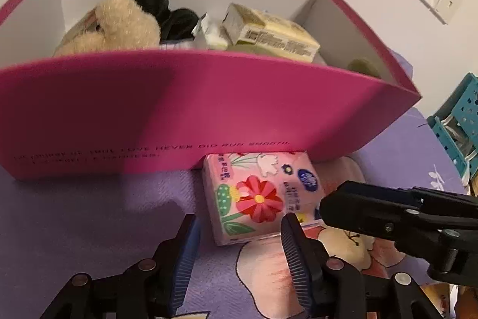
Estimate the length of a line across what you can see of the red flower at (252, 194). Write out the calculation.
Real span ≈ 2.8 cm
Edge pixels: (237, 184), (277, 212)
Apparent span = √((277 - 237)² + (212 - 184)²) = 49 px
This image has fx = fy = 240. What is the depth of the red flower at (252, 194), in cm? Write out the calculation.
Depth = focal length × real span / apparent span = 240 × 2.8 / 49 = 13.7 cm
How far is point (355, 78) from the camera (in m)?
0.101
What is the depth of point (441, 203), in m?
0.116
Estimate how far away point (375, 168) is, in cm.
21.6
